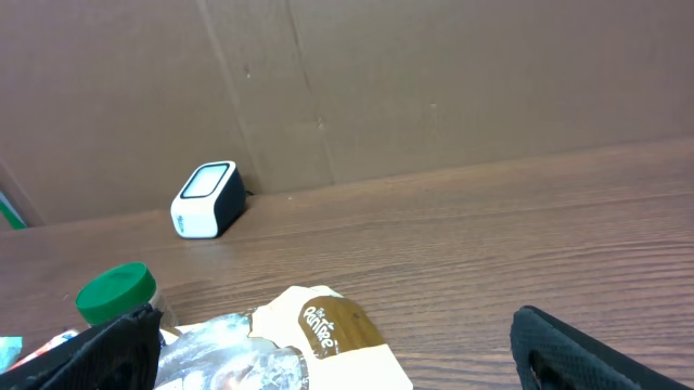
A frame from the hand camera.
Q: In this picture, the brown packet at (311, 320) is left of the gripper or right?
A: left
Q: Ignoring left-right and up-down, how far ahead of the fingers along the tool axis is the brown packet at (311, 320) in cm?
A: roughly 16.3 centimetres
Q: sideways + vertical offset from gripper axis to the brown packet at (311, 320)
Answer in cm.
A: left: 2.9 centimetres / down: 15.8 centimetres
